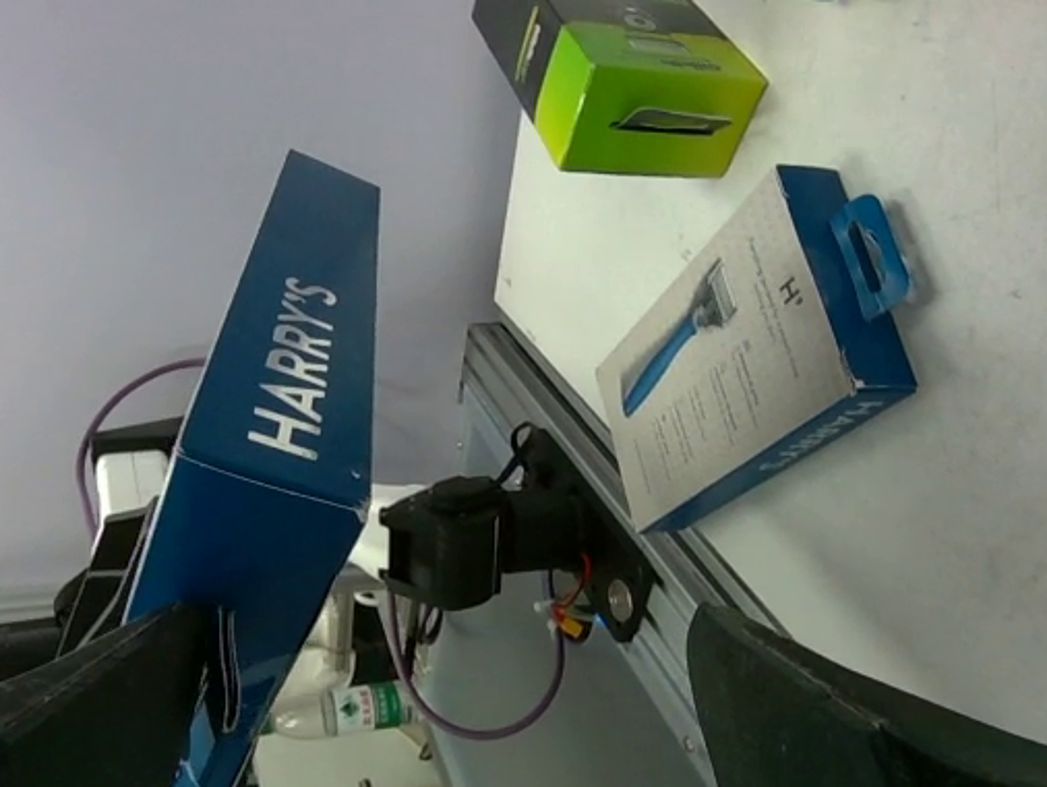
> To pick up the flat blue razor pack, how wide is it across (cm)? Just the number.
11.4
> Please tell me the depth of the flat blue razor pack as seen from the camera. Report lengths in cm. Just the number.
37.0
